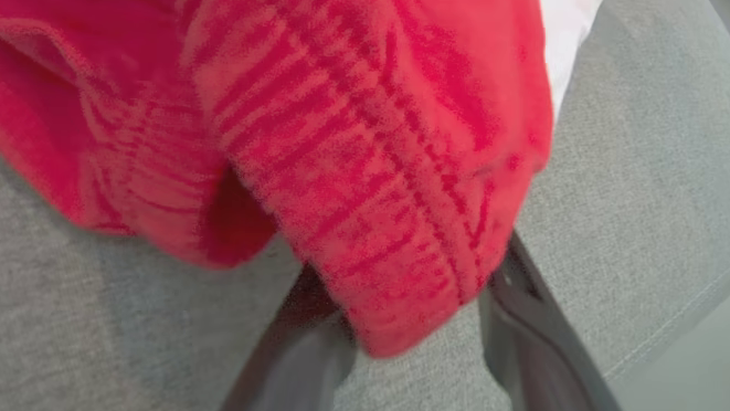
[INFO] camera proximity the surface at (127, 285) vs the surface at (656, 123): The surface at (127, 285)
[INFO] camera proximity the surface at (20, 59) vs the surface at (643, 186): The surface at (20, 59)
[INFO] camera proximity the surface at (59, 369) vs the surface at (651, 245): The surface at (59, 369)
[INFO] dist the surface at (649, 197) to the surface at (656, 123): 55 millimetres
